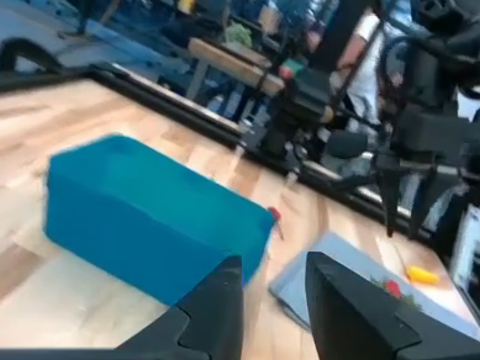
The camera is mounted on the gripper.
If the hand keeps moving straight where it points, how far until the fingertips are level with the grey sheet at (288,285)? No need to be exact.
27 centimeters

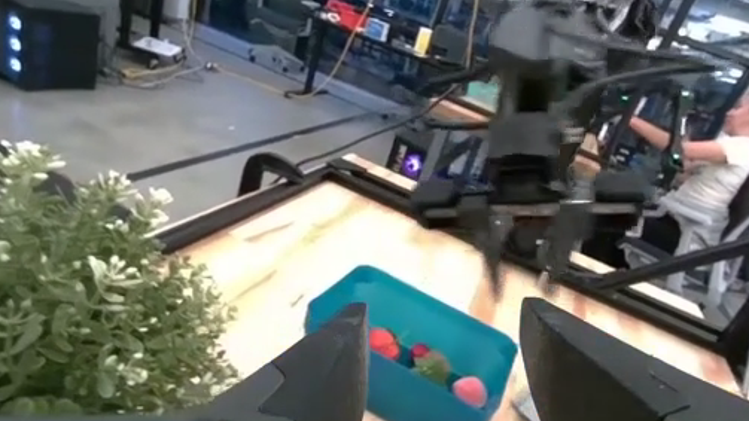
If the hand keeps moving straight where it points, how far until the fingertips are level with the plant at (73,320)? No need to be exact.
6 centimeters

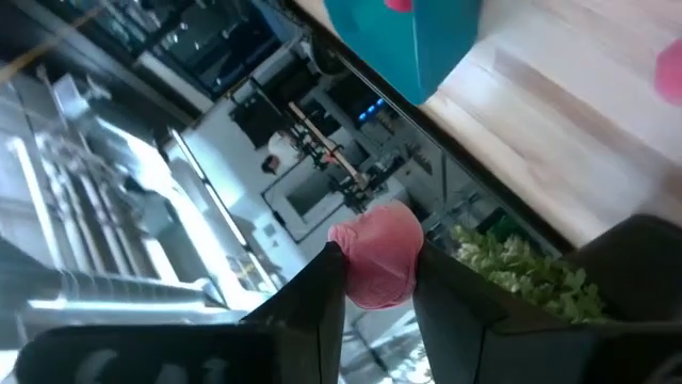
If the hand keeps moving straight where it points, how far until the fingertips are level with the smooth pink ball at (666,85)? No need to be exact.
8 centimeters

